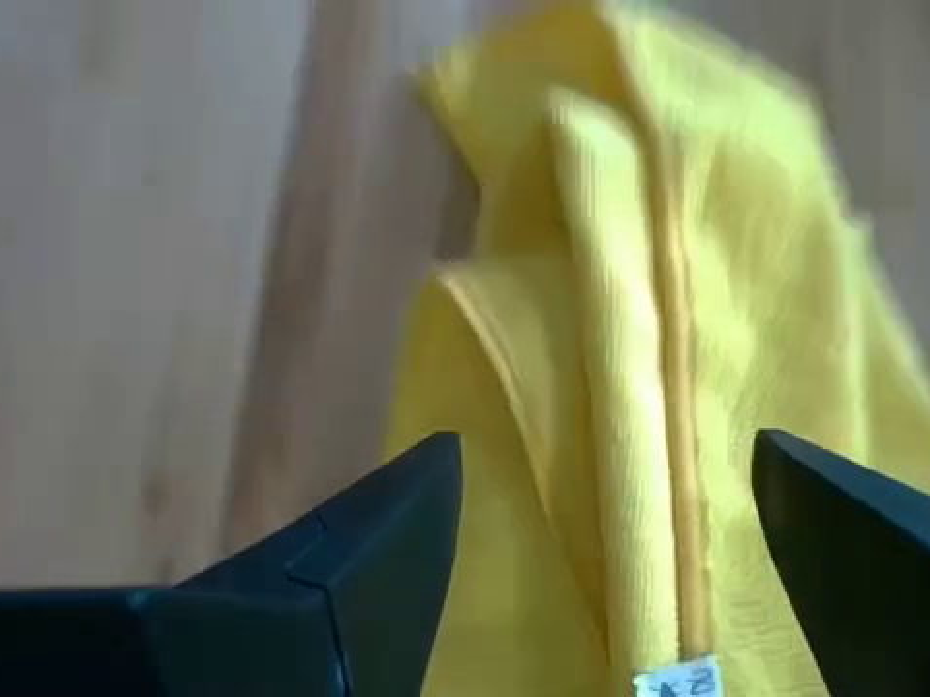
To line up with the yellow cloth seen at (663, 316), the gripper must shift right.
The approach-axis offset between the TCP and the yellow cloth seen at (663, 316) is four centimetres.
